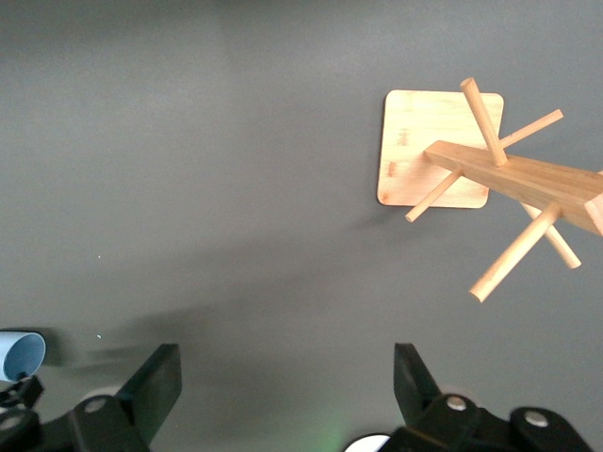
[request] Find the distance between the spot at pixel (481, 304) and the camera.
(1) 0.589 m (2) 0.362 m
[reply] 1
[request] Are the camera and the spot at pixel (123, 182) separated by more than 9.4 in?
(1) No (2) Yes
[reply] 2
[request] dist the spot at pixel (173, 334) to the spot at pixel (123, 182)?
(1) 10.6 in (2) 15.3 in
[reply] 1
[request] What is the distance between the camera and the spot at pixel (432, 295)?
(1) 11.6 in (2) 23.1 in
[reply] 2
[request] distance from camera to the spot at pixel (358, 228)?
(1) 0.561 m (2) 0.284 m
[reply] 1
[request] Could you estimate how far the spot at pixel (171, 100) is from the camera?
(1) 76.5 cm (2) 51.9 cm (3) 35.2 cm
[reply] 2
